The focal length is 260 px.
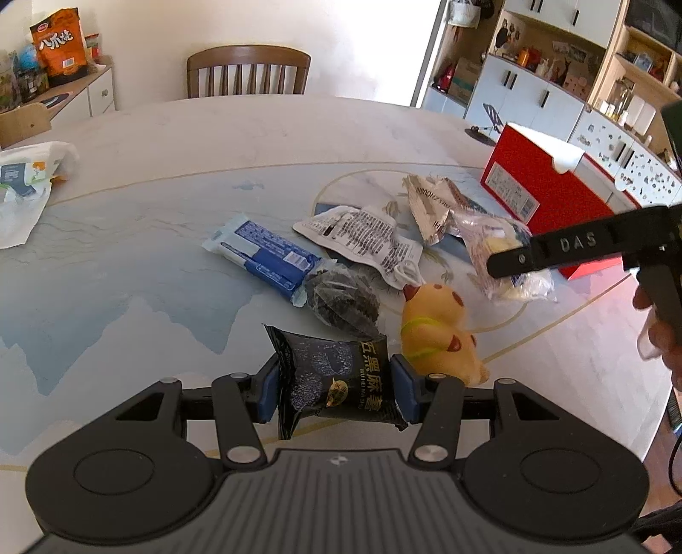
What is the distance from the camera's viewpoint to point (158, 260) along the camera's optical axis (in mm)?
195

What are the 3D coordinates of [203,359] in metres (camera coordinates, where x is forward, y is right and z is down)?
(0.158, -0.088, 0.048)

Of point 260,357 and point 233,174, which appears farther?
point 233,174

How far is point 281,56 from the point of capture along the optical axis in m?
0.646

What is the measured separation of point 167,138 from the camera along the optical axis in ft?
1.007

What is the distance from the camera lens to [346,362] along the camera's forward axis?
117 mm

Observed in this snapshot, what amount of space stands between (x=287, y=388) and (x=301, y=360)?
1.4cm

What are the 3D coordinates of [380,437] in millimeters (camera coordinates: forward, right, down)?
(144, 26, 92)

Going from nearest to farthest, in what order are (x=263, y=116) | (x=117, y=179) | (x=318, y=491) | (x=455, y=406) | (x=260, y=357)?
(x=318, y=491)
(x=455, y=406)
(x=260, y=357)
(x=117, y=179)
(x=263, y=116)

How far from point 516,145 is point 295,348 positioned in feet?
1.173

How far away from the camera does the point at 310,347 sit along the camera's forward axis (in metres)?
0.119

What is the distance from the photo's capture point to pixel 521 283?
15.0 cm

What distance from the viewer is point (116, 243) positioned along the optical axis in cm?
19.5

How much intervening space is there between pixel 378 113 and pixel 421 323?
1.541ft

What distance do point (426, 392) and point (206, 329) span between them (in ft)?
0.483

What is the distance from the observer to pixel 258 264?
0.650 ft

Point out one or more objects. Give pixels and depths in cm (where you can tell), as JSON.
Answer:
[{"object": "white printed pouch", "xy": [362, 239], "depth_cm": 23.4}, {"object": "orange snack bag", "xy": [59, 47]}, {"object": "white plastic bag", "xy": [25, 187]}, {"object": "black snack packet", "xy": [336, 374], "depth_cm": 11.2}, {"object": "yellow toy pig", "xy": [439, 337], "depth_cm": 14.2}, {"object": "blue wafer pack", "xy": [264, 256], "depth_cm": 20.3}]

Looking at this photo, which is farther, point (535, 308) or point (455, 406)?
point (535, 308)
